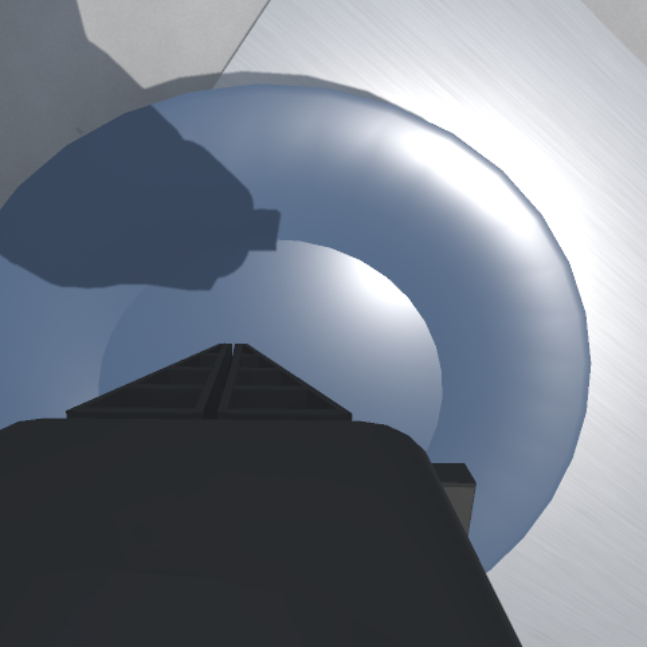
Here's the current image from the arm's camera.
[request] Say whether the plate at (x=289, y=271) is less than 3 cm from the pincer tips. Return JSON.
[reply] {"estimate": false}
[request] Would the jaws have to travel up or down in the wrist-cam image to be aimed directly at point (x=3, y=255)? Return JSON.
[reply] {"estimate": "up"}
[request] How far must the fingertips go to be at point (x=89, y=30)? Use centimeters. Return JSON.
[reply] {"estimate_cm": 12.0}
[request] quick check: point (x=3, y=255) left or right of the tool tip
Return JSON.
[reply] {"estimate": "left"}
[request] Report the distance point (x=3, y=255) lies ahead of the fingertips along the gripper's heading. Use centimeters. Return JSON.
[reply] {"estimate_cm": 3.5}
